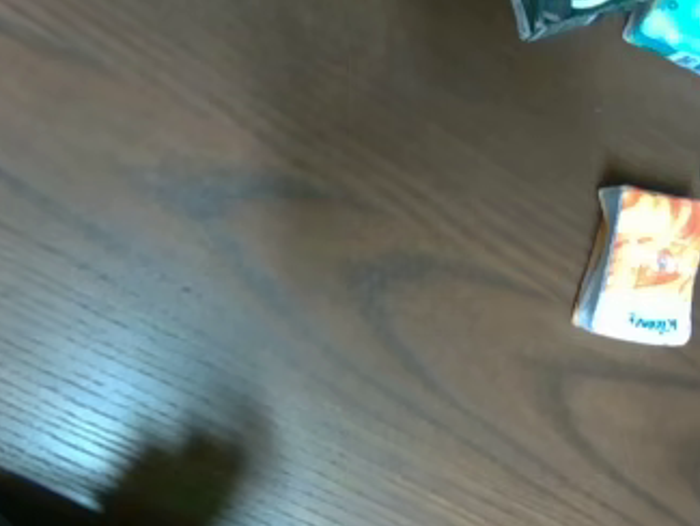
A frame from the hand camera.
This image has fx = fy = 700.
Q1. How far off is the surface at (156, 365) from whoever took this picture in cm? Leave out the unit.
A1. 33.1

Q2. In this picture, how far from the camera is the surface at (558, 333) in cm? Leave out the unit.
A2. 36.5

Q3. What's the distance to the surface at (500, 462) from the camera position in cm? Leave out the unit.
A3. 36.1

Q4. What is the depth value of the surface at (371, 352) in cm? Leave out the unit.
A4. 34.9

